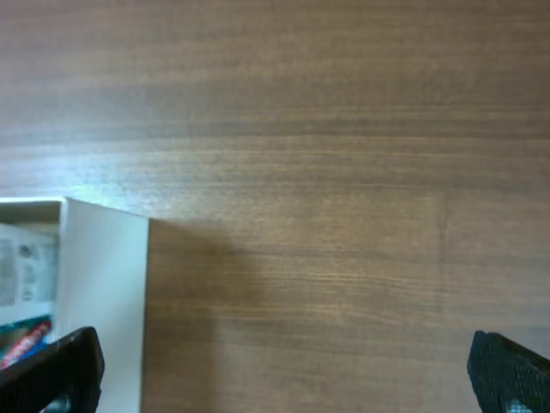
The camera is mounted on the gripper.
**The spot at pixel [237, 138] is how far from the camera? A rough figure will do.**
~33 cm

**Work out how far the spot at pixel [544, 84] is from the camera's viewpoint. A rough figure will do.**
~29 cm

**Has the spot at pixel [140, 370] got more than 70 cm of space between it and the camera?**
Nope

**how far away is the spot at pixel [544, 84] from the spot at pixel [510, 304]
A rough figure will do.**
~18 cm

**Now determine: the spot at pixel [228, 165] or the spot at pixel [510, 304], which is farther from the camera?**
The spot at pixel [228, 165]

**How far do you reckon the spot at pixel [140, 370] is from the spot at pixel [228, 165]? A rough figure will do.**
~18 cm

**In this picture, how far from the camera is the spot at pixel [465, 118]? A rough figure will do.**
~30 cm

